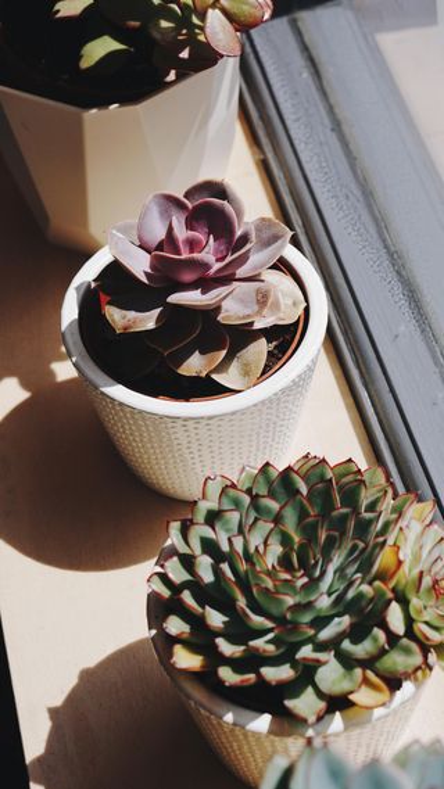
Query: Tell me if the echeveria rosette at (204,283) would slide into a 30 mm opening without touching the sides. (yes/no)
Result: No
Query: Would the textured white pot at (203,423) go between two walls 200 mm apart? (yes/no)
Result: Yes
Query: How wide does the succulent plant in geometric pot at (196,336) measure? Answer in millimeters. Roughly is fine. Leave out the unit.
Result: 87
